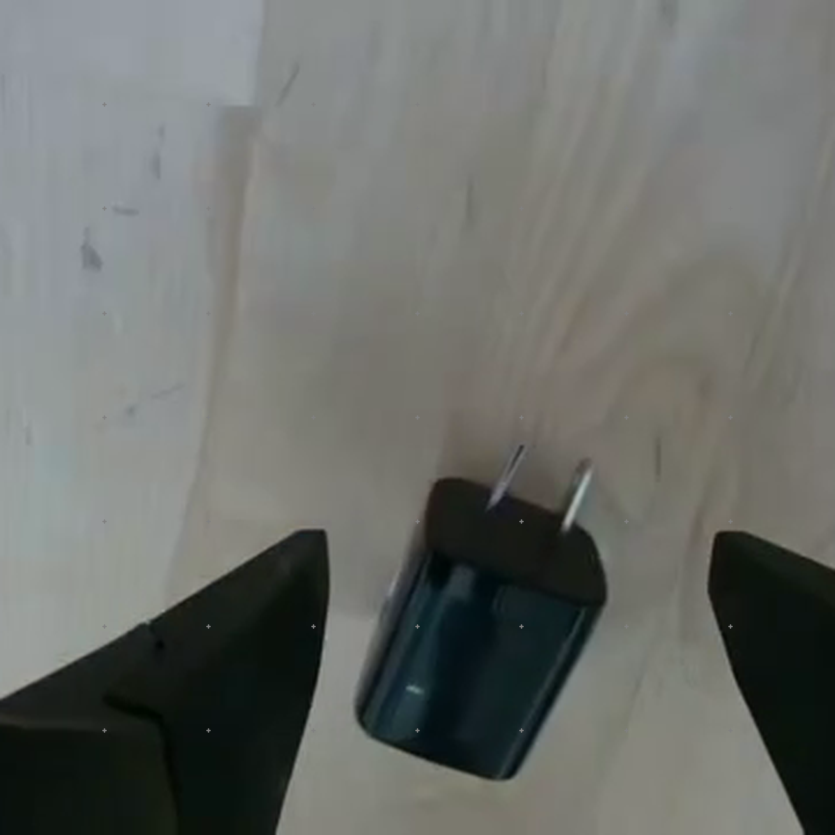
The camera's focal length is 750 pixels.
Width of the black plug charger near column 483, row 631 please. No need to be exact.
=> For the black plug charger near column 483, row 631, the width is 30 mm.
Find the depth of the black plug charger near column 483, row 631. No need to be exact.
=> From where the picture was taken, the black plug charger near column 483, row 631 is about 115 mm away.
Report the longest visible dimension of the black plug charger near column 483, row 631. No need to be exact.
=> End to end, the black plug charger near column 483, row 631 spans about 47 mm.
